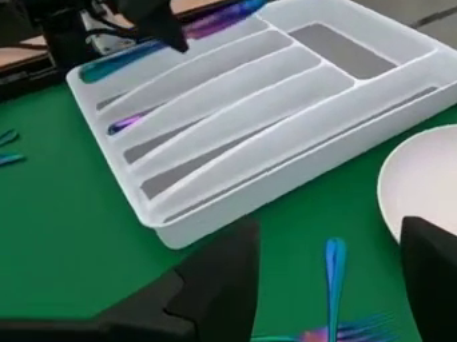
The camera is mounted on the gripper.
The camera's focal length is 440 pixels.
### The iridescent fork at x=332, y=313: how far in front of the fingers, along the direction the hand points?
16.0 centimetres

